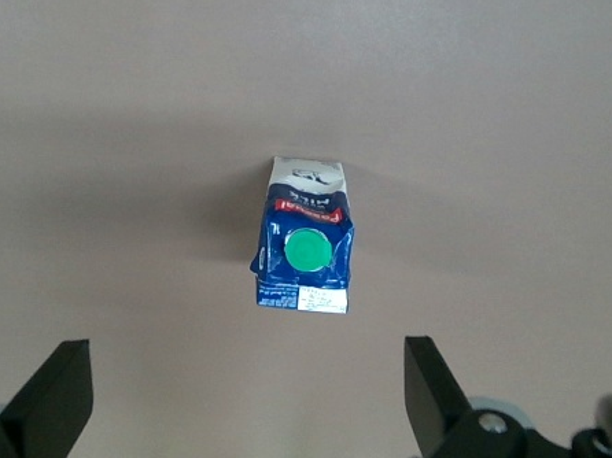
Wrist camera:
How much does the wrist need to advance for the fingertips to be even with the milk at (305, 255)? -> 9.0 inches
How far laterally do the gripper fingers have to travel to be aligned with the milk at (305, 255)? -> right: 1.2 inches
